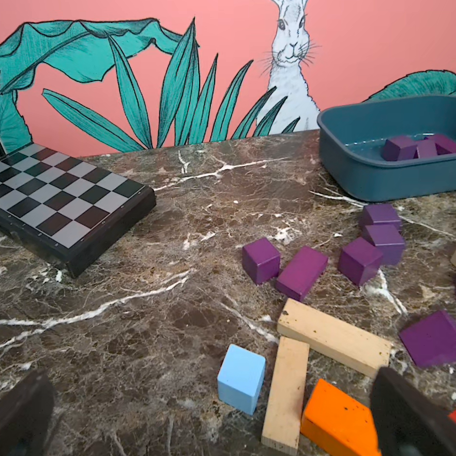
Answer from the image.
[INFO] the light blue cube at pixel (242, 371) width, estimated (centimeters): 3.1
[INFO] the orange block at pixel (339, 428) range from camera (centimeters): 21.2
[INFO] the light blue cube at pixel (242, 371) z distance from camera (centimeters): 24.2
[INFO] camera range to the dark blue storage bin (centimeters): 52.0
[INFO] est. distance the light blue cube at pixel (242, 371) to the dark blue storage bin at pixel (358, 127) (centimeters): 41.9
